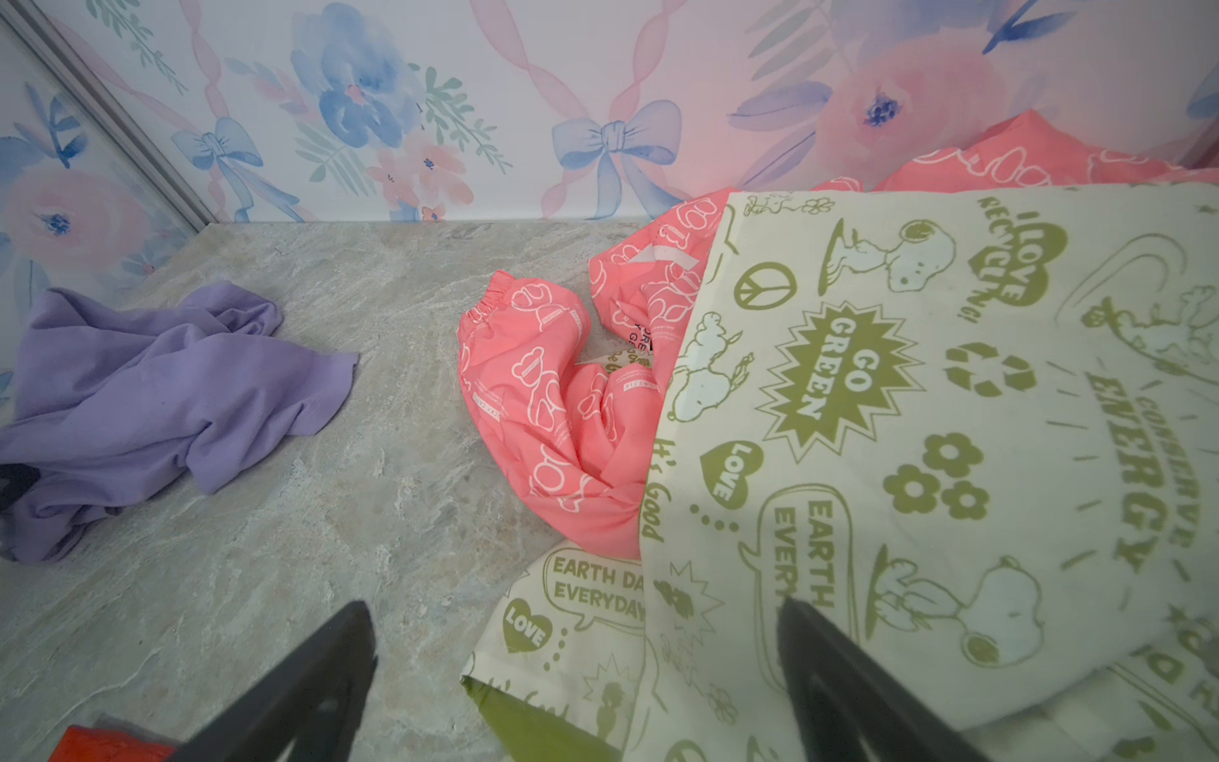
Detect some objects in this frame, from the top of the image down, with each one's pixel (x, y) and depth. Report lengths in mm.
red object: [1023, 150]; 296 mm
purple cloth: [111, 407]; 334 mm
green Snoopy print fabric: [977, 433]; 161 mm
pink printed fabric: [574, 442]; 282 mm

